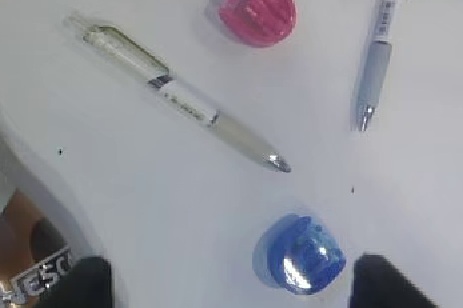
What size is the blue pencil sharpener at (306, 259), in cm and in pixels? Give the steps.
Real span ≈ 4.1 cm
Opposite edges: (275, 233), (332, 280)
Apparent span = sqrt((332 - 275)^2 + (280 - 233)^2) = 74 px
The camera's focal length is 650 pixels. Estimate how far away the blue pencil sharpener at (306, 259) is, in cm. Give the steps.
Distance from the camera = focal length * real span / apparent span = 650 * 4.1 / 74 = 36.0 cm
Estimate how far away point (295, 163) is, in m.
0.38
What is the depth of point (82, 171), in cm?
35.7
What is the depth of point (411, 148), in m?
0.40
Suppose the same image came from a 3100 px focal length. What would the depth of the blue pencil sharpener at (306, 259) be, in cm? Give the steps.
Distance from the camera = focal length * real span / apparent span = 3100 * 4.1 / 74 = 171.8 cm
